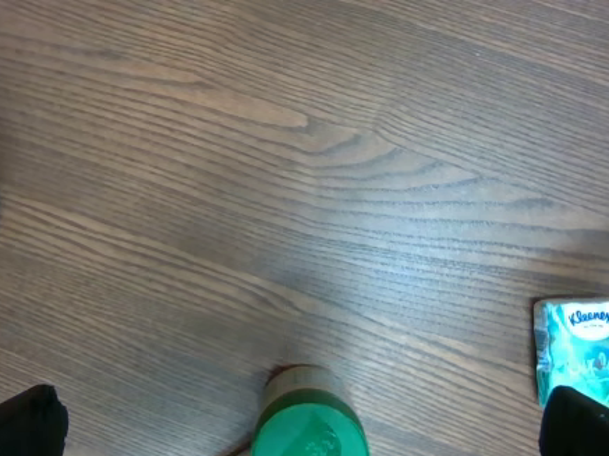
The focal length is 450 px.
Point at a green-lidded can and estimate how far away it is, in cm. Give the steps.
Pixel: (308, 445)
Edge pixels: (255, 433), (363, 433)
Apparent size = 363 - 255 = 108 px
True size ≈ 5.8 cm
Distance = focal length × true size / apparent size = 450 × 5.8 / 108 = 24.2 cm
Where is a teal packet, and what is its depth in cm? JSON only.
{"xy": [581, 327], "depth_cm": 29.8}
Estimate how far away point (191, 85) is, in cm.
33.0
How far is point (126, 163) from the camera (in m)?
0.33
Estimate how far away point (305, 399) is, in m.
0.25
